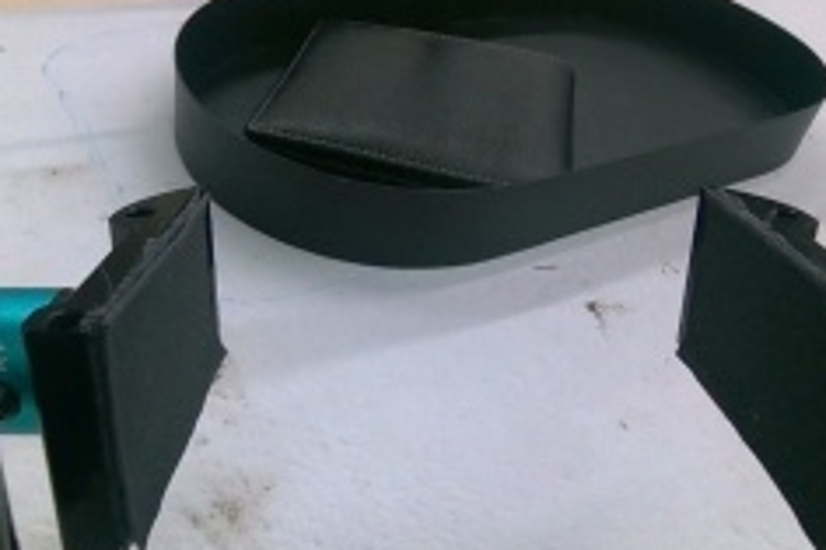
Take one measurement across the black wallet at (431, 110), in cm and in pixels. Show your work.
Actual span ≈ 11.4 cm
Edges: (275, 89), (573, 129)
Span in pixels = √((573 - 275)² + (129 - 89)²) = 301 px
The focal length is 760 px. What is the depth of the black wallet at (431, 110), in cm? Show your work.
Distance from the camera = focal length × actual span / span in pixels = 760 × 11.4 / 301 = 28.8 cm
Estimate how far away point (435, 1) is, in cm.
35.7
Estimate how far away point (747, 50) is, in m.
0.381
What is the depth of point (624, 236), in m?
0.269
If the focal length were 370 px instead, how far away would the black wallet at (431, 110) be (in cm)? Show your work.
Distance from the camera = focal length × actual span / span in pixels = 370 × 11.4 / 301 = 14.0 cm
